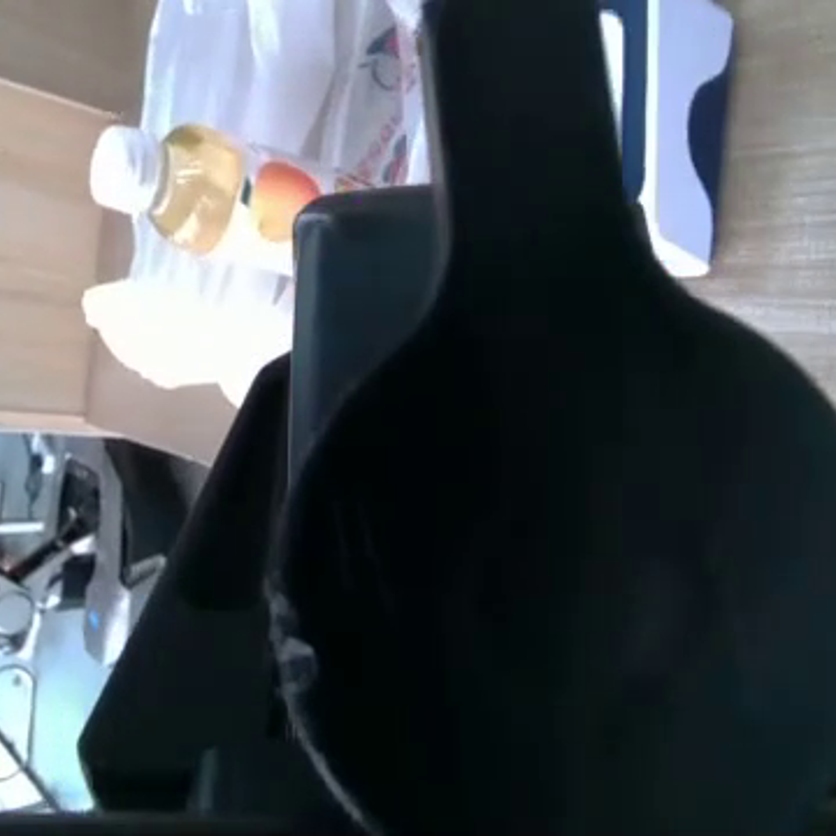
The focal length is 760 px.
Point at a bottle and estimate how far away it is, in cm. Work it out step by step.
Position in the image: (219, 189)
Edges: (201, 255), (237, 142)
Size in the image = sqrt((237 - 201)**2 + (255 - 142)**2) = 119 px
Actual size ~ 6.2 cm
Distance = focal length * actual size / size in the image = 760 * 6.2 / 119 = 39.6 cm
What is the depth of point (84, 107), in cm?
75.2
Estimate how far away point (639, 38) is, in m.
0.294
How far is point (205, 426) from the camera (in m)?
0.641
